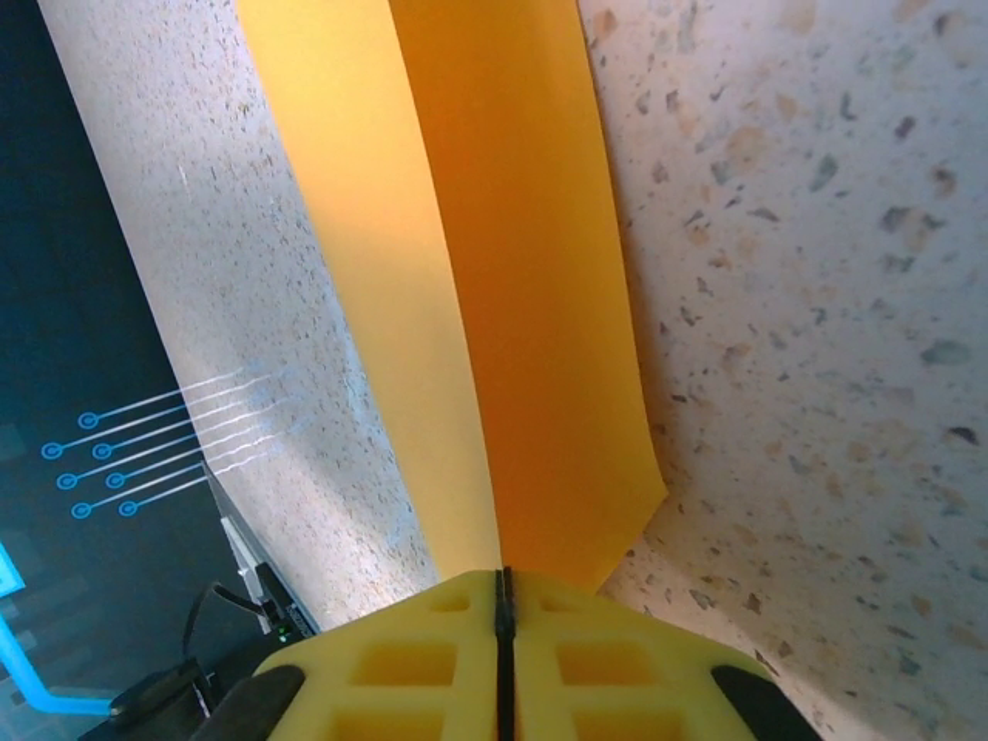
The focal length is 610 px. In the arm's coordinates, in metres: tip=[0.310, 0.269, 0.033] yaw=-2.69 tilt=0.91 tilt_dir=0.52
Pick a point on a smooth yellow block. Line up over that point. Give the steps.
Smooth yellow block: at (437, 119)
Spot straight below the gripper: (616, 529)
Offset right in the image ≈ -0.015 m
Offset up in the image ≈ 0.067 m
Image right, in the arm's axes = (cos(yaw), sin(yaw)) = (cos(-2.69), sin(-2.69)) = (-0.900, -0.436)
Image up, in the arm's axes = (-sin(yaw), cos(yaw)) = (0.436, -0.900)
Move = offset right · image right + offset up · image up = -0.015 · (-0.900, -0.436) + 0.067 · (0.436, -0.900) = (0.043, -0.054) m
New position = tip + move = (0.310, 0.269) + (0.043, -0.054) = (0.353, 0.215) m
Distance to move = √(0.043² + (-0.054)²) = 0.069 m
Lined up before the move (within 0.02 m)? 0.069 ≥ 0.02, so no
